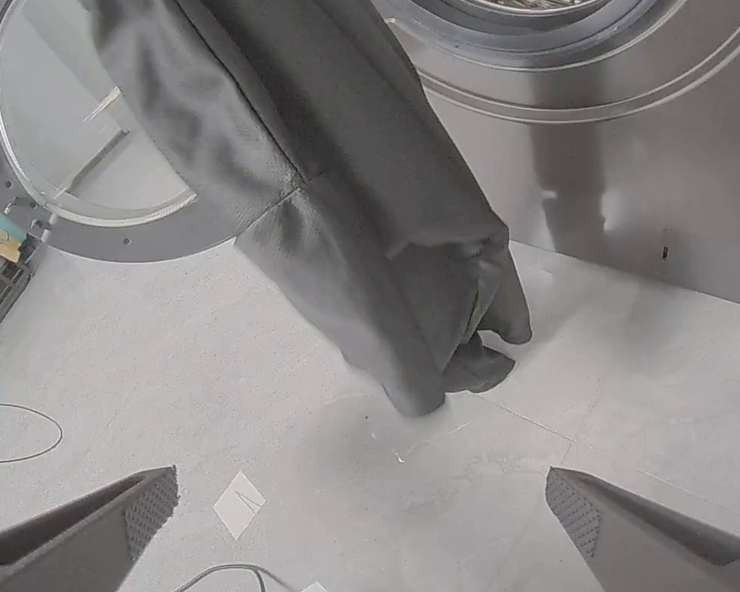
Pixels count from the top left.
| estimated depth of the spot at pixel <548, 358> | 46.3 centimeters |
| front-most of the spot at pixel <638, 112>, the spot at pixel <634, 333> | the spot at pixel <638, 112> |
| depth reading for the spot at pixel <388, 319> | 20.9 centimeters |
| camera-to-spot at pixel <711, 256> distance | 33.9 centimeters |
